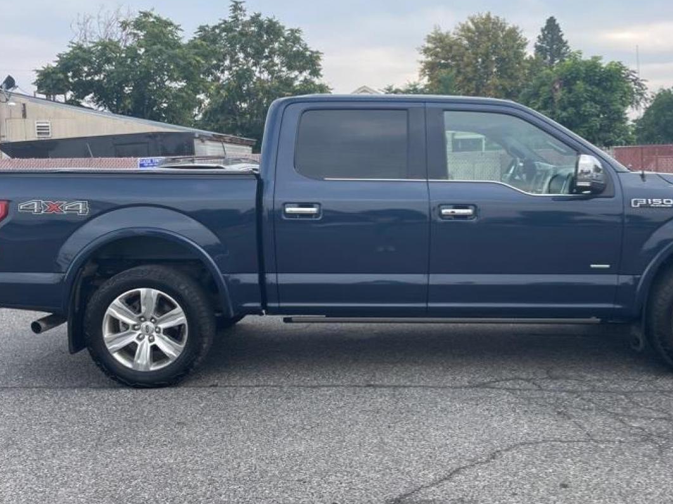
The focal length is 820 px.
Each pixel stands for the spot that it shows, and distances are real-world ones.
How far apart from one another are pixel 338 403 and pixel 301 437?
0.62 meters

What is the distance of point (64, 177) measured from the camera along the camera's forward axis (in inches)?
220

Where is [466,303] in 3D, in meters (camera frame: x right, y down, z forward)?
(0.88, 0.35, 5.52)

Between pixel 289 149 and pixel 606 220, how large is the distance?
220cm

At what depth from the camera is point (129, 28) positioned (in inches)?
2036

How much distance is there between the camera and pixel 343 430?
4658 mm

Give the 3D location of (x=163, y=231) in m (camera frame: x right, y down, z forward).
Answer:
(-1.14, -0.14, 5.51)

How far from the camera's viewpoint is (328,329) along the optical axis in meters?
7.41

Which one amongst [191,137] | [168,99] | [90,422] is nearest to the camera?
[90,422]

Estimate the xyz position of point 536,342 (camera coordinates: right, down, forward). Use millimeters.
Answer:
(1643, 745, 6656)

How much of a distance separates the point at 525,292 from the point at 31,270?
3.32 m

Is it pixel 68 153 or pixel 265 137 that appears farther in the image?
pixel 68 153

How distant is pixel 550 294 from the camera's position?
5.49 m

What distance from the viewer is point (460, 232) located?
543cm

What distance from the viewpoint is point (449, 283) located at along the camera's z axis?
5.49m

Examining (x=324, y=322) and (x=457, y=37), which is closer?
(x=324, y=322)

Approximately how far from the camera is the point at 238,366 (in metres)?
6.18

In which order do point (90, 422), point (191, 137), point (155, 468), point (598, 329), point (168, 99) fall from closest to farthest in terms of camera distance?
point (155, 468), point (90, 422), point (598, 329), point (191, 137), point (168, 99)

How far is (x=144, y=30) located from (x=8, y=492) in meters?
46.9

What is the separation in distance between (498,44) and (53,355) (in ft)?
169

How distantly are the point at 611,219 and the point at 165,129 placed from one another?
2840cm

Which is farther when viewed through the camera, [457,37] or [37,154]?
[457,37]

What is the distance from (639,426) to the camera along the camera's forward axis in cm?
457
